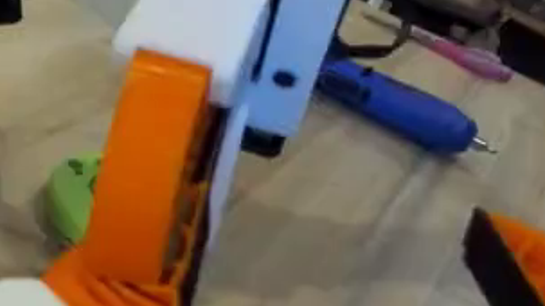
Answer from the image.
- Where along the depth axis is the blue screwdriver at (403,108), counting from the camera?
- 640 millimetres
- Along the viewing direction, how far away is the point at (18,114)?
- 476 millimetres
- Which is more close to camera, the point at (265,170) or the point at (90,22)?
- the point at (265,170)
- distance from the blue screwdriver at (403,108) to the point at (265,170)?
- 172 millimetres
- Which is farther from the spot the photo was taken from, the point at (304,128) or the point at (491,112)?
- the point at (491,112)
- Please determine how far apart the point at (90,22) and the point at (355,22) are.
- 396 millimetres
